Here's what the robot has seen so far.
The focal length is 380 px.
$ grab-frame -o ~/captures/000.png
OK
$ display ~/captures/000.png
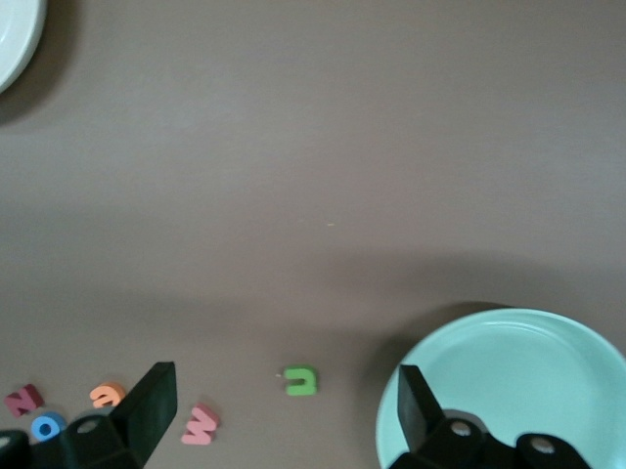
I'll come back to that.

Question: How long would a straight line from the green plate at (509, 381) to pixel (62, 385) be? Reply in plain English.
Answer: My estimate is 37.8 centimetres.

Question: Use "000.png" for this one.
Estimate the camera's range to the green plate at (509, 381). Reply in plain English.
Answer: Looks like 29.8 centimetres.

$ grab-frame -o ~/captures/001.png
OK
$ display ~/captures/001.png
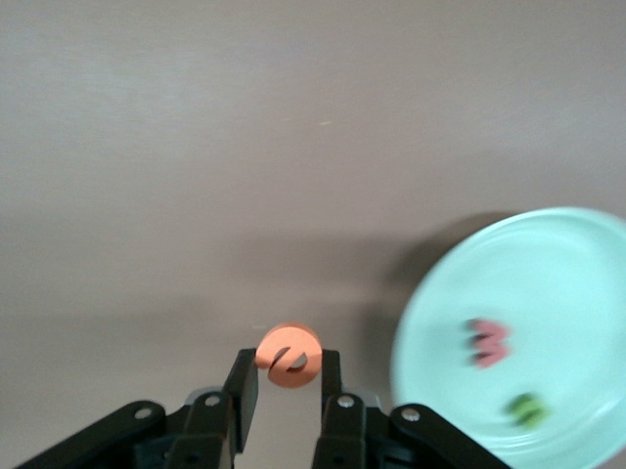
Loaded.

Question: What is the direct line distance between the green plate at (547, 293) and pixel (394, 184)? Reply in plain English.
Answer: About 13.4 centimetres, straight-line.

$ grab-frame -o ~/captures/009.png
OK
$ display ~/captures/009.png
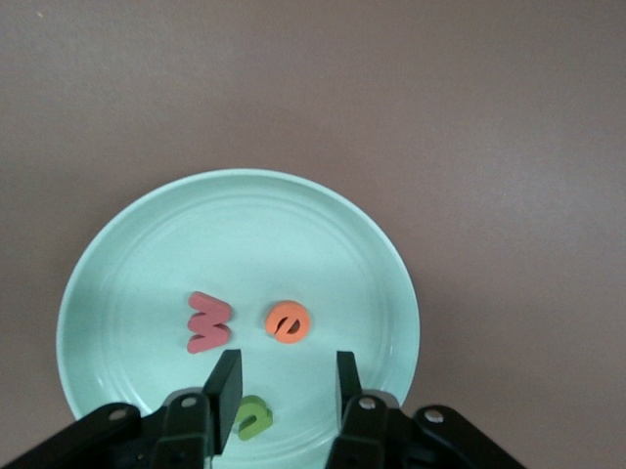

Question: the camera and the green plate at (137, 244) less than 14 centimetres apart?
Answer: no

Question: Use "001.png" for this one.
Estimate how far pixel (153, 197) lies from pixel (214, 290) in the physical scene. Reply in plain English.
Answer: Around 7.1 centimetres, point to point.

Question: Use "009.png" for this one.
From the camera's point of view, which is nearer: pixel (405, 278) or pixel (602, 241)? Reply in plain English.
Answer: Pixel (405, 278).

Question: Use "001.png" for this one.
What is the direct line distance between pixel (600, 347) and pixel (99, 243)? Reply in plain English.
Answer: approx 35.4 centimetres

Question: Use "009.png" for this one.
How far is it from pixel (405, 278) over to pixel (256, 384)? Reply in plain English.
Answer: 11.2 centimetres or so.

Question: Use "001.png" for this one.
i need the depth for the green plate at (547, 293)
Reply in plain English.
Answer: I'd say 26.3 centimetres.

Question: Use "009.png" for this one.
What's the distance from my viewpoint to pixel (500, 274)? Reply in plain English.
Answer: The depth is 25.1 centimetres.

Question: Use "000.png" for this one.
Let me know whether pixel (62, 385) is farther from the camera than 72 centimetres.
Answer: no

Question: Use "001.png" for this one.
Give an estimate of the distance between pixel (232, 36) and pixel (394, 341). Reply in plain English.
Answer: I'd say 22.4 centimetres.

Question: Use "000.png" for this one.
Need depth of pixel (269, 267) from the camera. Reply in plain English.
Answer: About 30.6 centimetres from the camera.

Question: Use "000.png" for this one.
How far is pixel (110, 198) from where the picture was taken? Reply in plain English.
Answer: Roughly 30.7 centimetres.

